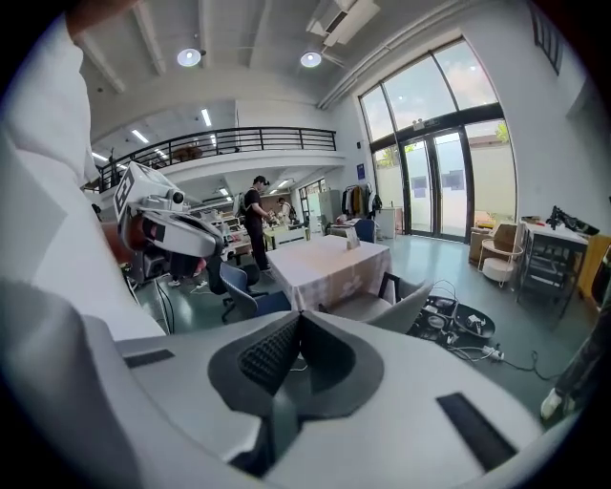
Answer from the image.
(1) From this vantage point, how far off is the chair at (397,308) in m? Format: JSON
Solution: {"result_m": 0.39}
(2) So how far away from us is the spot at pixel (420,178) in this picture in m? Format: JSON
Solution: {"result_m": 2.82}
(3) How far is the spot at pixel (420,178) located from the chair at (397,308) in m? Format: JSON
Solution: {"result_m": 3.99}
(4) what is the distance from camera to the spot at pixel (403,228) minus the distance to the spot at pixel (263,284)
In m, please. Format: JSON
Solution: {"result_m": 1.27}
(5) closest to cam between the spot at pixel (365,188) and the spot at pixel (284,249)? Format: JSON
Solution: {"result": "spot at pixel (284,249)"}
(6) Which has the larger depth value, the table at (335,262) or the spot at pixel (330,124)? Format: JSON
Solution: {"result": "spot at pixel (330,124)"}
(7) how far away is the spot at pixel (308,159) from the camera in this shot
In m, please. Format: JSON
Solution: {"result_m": 4.01}
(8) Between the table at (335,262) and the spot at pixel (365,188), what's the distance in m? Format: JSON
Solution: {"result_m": 3.94}
